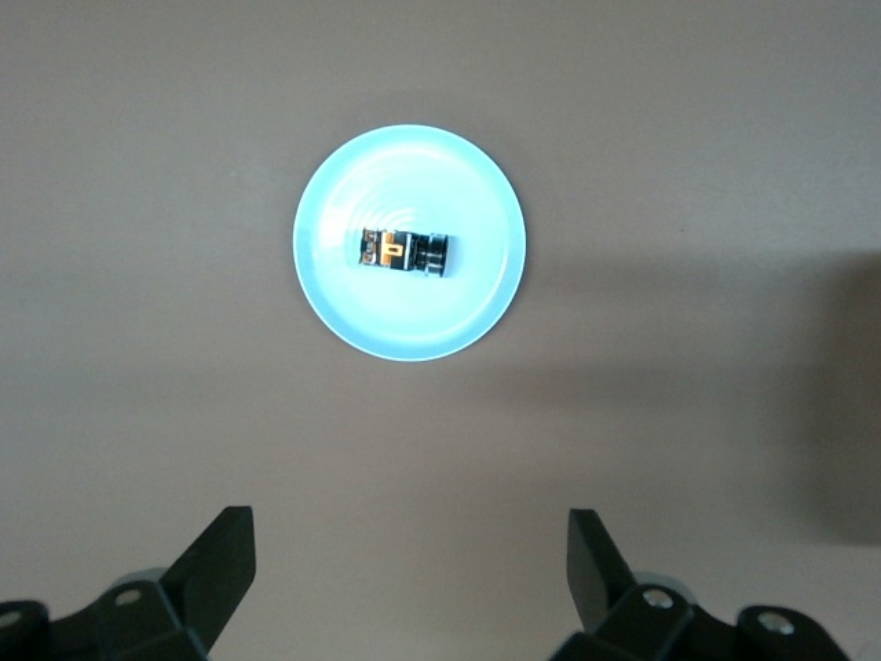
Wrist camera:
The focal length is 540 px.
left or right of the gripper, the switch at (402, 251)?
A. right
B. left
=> B
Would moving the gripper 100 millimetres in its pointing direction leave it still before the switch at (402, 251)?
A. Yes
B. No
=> A
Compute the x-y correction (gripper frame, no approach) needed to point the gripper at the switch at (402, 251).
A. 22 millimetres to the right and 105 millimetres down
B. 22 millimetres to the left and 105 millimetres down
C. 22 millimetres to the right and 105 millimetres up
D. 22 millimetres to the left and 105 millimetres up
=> D
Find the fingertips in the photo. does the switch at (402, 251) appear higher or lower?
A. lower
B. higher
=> B
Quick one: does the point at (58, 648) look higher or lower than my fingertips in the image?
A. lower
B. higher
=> A
